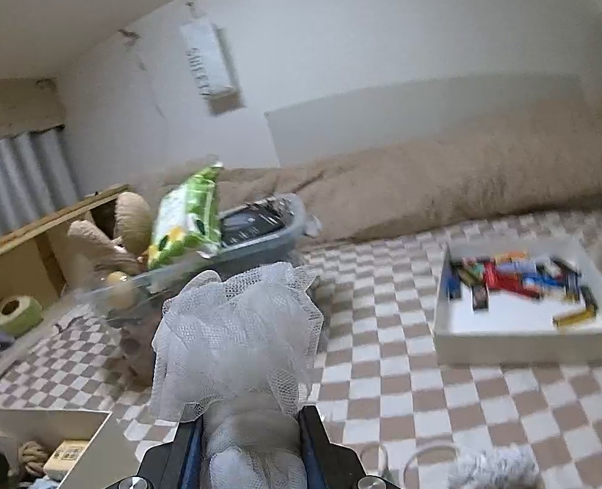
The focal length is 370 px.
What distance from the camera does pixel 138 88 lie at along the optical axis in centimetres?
127.3

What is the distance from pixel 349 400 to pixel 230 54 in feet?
3.912

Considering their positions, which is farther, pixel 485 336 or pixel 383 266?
pixel 383 266

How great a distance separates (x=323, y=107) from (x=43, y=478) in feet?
4.016

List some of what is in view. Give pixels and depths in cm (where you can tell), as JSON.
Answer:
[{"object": "container", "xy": [50, 425], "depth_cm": 32.7}, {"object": "white mesh sponge", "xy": [242, 341]}]

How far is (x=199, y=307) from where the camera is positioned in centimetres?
10.9

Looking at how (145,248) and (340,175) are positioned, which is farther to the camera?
(340,175)

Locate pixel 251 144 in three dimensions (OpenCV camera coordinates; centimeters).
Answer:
(-16.4, -36.0, 128.0)

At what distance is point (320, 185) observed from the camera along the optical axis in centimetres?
105.8

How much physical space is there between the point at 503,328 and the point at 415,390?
176 millimetres

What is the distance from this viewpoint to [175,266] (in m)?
0.484

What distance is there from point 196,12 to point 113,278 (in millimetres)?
1112

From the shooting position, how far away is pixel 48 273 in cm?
112.4

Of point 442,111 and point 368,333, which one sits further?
point 442,111

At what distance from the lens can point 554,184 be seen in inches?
30.13

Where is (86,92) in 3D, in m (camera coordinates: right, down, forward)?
(-0.861, -0.697, 1.302)

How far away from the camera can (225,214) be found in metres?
0.596

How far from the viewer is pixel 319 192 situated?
1.042 meters
